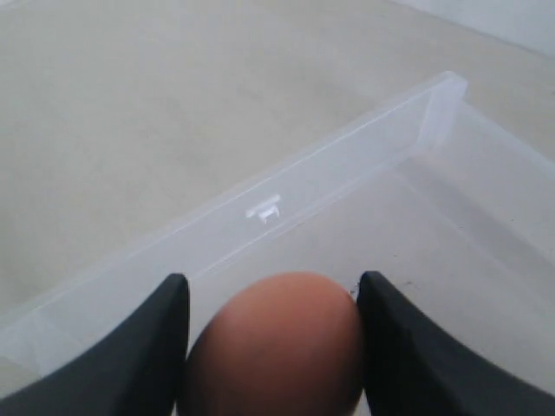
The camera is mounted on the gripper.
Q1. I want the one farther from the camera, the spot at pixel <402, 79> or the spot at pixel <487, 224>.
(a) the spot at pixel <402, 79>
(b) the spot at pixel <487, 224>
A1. (a) the spot at pixel <402, 79>

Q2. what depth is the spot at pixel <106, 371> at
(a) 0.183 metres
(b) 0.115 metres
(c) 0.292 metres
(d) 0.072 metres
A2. (d) 0.072 metres

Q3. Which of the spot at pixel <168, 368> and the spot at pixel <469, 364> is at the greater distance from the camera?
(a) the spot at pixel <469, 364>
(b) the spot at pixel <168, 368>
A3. (b) the spot at pixel <168, 368>

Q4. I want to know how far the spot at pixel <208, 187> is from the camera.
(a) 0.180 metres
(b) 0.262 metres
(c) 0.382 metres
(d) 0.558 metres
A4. (c) 0.382 metres

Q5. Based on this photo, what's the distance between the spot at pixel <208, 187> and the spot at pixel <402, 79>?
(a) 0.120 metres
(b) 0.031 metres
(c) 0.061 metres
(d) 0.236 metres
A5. (d) 0.236 metres

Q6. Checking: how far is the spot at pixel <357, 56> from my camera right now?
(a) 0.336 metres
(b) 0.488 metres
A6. (b) 0.488 metres

